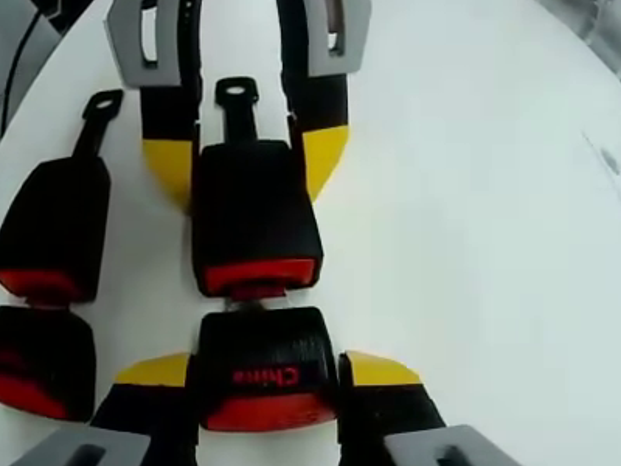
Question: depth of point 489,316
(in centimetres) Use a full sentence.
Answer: Measured from the camera, point 489,316 is 16.1 centimetres away.

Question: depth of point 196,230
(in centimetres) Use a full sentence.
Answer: Measured from the camera, point 196,230 is 12.6 centimetres away.

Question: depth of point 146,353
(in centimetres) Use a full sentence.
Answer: Measured from the camera, point 146,353 is 12.1 centimetres away.

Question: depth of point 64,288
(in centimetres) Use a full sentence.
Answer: Measured from the camera, point 64,288 is 10.8 centimetres away.

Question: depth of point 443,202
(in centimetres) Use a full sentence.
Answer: Measured from the camera, point 443,202 is 19.0 centimetres away.

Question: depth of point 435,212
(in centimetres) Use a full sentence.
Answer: Measured from the camera, point 435,212 is 18.6 centimetres away.

